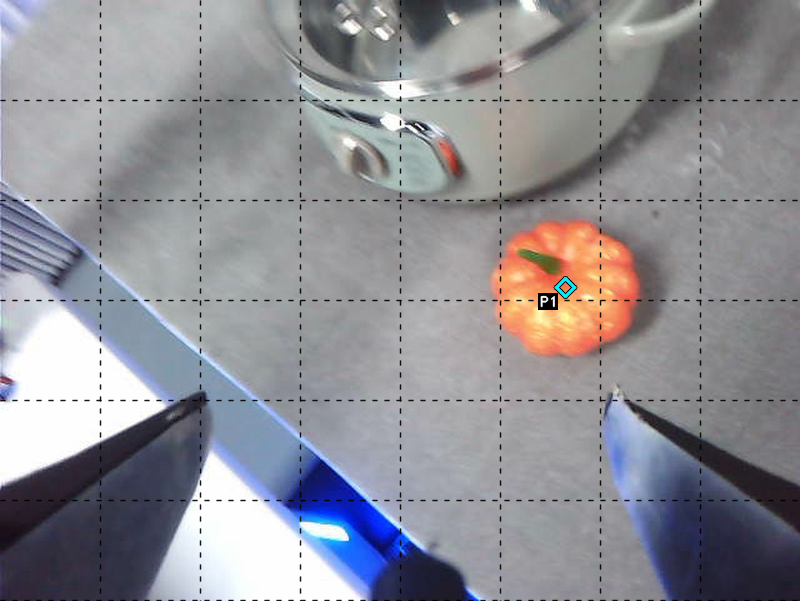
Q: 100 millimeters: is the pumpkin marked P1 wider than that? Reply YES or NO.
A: NO
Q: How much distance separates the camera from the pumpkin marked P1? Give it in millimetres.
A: 314 millimeters
